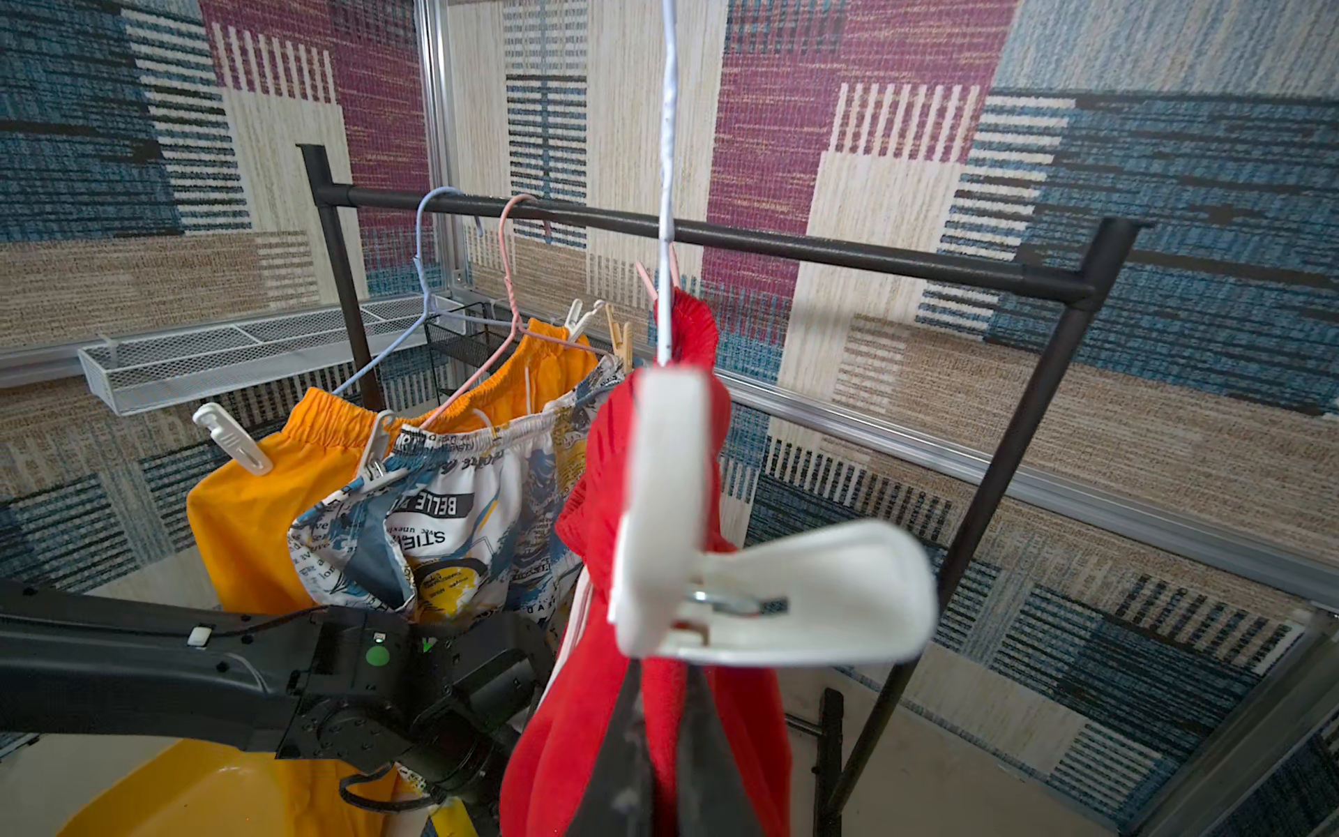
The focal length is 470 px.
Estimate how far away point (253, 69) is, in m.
0.58
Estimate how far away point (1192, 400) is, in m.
0.44
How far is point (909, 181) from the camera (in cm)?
49.2
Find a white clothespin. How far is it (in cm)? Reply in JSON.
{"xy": [211, 416], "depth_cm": 30.5}
